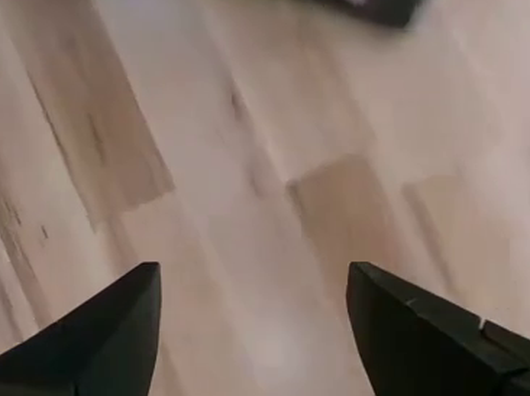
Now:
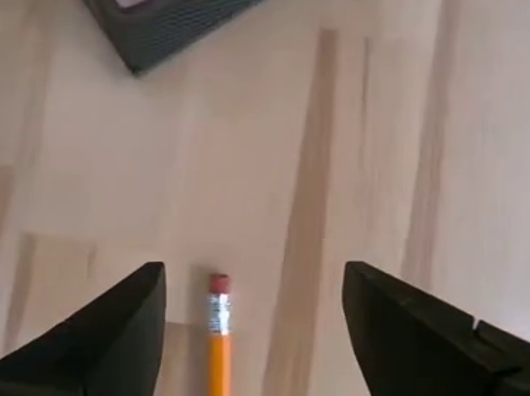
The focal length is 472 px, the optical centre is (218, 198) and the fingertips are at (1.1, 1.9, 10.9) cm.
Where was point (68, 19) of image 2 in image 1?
[330, 28]
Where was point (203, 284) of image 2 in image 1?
out of view
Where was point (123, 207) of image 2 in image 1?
[458, 124]
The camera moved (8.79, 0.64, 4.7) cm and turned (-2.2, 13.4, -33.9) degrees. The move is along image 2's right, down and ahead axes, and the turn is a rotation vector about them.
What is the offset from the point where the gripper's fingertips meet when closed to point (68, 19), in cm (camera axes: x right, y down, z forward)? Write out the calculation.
Same point in image 1: (330, 28)
Lens distortion: small
Corrected for the turn = (330, 28) rotated by (2.2, -13.4, 33.9) degrees = (302, 75)
Shift in x = 302 − 68 = 234 px
Pixels from centre = 302 − 218 = 84 px
Depth = (focal length × move right − pixels from centre × move ahead) ÷ shift = (472 × 8.79 − 84 × 4.7) ÷ 234 = (4148.88 − 394.8) ÷ 234 = 3754.08 ÷ 234 = 16.0 cm
Right of the camera = (x − centre x) × depth ÷ focal length = (68 − 218) × 16.0 ÷ 472 = -5.1 cm
Down from the camera = (y − centre y) × depth ÷ focal length = (19 − 198) × 16.0 ÷ 472 = -6.1 cm
From the fingertips = (right, down, depth) − fingertips = (-5.1, -6.1, 16.0) − (1.1, 1.9, 10.9) = (-6.2, -8.0, 5.1) cm
Between the fingers? no
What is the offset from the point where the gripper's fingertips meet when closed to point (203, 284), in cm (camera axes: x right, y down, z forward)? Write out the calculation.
Same point in image 1: out of view, so can't triangulate
Estimated depth ≈ 16.4 cm
Right of the camera = (x − centre x) × depth ÷ focal length = (203 − 218) × 16.4 ÷ 472 = -0.5 cm
Down from the camera = (y − centre y) × depth ÷ focal length = (284 − 198) × 16.4 ÷ 472 = 3.0 cm
From the fingertips = (right, down, depth) − fingertips = (-0.5, 3.0, 16.4) − (1.1, 1.9, 10.9) = (-1.6, 1.1, 5.5) cm
Between the fingers? no
